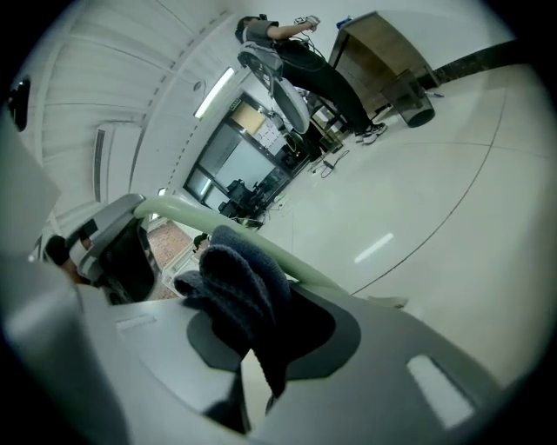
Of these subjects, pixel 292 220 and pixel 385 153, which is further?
pixel 292 220

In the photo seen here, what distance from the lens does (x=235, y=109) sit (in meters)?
2.817

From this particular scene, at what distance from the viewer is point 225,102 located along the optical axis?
2582 millimetres

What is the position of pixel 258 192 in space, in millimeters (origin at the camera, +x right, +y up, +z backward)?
(-431, 550, -2722)

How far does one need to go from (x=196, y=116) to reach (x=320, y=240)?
3134 millimetres

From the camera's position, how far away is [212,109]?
8.307ft

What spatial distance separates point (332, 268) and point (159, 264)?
460.4cm

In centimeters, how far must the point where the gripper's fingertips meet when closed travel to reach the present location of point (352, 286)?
27.6

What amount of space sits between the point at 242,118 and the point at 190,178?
2554 mm

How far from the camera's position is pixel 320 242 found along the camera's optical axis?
525 mm

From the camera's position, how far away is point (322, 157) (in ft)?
6.389

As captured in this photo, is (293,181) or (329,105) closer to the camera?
(329,105)

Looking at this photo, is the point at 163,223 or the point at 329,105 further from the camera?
the point at 163,223

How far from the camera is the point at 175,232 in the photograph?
3977 millimetres

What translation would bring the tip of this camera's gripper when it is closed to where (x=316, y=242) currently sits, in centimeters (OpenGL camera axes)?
(16.6, -5.2, -44.4)

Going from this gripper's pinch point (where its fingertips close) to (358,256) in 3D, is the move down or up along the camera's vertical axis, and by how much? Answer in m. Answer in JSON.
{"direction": "down", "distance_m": 0.053}

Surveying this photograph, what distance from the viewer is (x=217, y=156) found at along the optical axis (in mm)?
3433

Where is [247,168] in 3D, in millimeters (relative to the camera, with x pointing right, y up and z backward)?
(-882, 1404, -3475)

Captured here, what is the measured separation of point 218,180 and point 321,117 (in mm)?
3208

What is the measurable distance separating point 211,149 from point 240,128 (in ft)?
3.568

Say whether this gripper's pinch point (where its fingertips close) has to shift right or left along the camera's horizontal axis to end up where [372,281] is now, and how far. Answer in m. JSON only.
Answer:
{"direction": "right", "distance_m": 0.217}

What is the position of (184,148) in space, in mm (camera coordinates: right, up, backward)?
(-2618, 1957, -2936)

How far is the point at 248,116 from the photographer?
9.400ft

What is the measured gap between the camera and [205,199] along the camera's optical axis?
13.236 feet

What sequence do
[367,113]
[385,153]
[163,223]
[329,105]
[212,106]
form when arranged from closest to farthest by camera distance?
[385,153] < [367,113] < [329,105] < [212,106] < [163,223]

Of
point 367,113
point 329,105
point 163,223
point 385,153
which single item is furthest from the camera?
point 163,223

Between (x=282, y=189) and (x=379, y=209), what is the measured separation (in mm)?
3246
